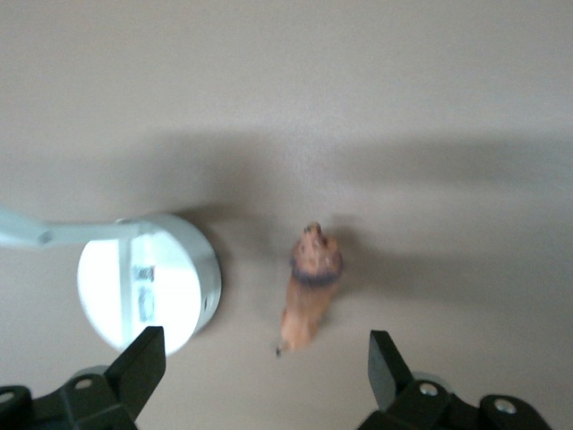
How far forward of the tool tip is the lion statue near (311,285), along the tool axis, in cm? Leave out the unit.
4.3
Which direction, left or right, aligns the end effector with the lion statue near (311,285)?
right
